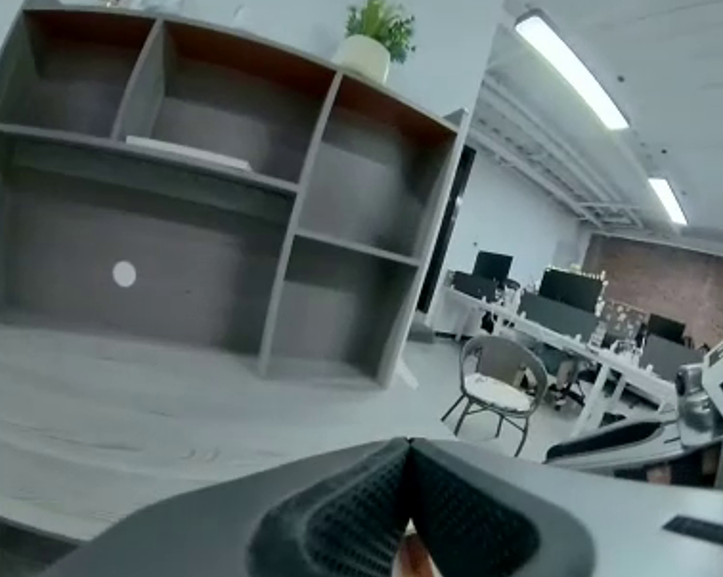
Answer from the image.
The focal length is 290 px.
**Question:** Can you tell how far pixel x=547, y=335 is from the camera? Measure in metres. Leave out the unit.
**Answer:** 2.11

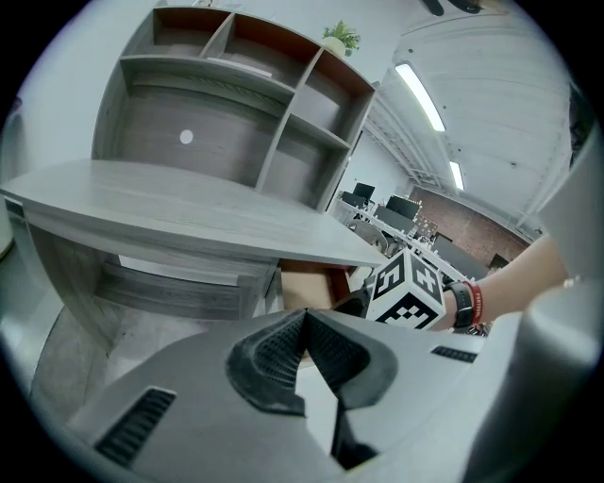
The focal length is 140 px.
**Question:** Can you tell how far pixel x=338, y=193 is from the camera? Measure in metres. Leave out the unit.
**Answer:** 3.58

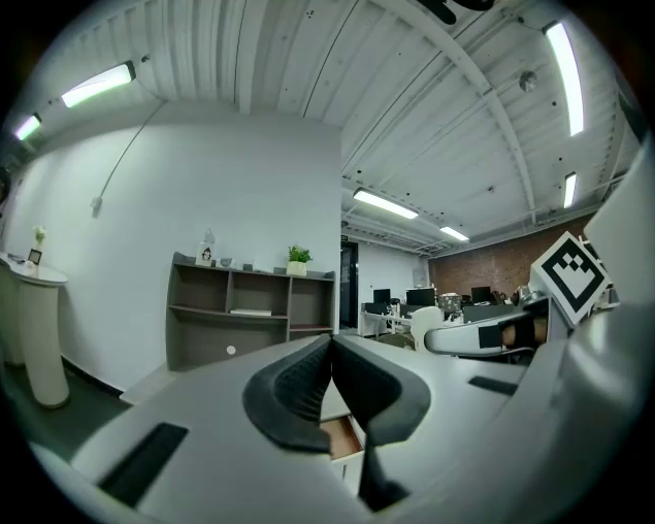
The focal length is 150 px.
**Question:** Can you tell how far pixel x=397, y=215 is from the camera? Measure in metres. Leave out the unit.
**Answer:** 3.09

